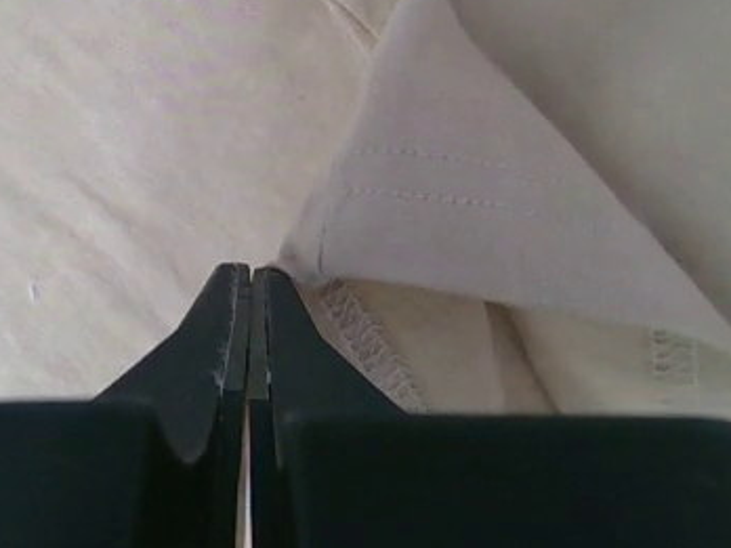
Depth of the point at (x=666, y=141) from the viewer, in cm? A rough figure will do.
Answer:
16 centimetres
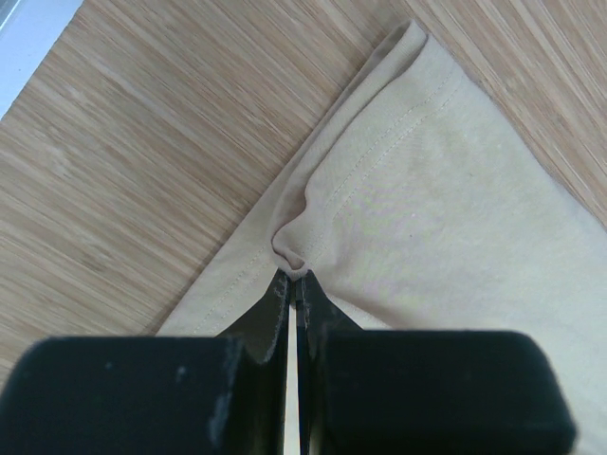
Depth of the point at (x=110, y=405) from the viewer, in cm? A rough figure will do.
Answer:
3 centimetres
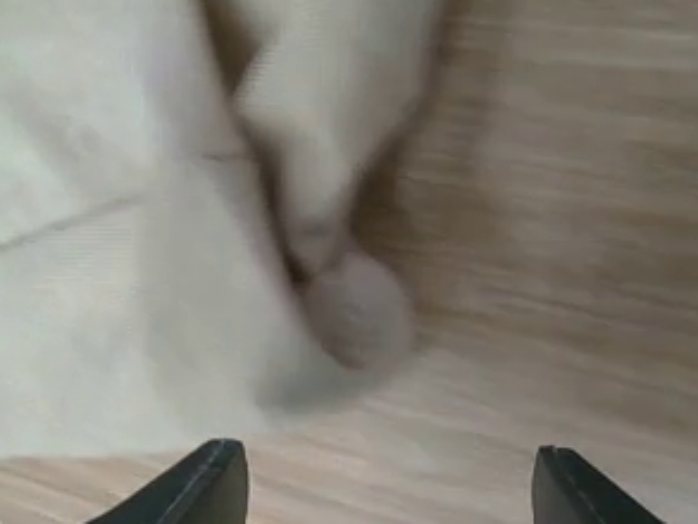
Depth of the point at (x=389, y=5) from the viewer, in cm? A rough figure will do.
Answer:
16 centimetres
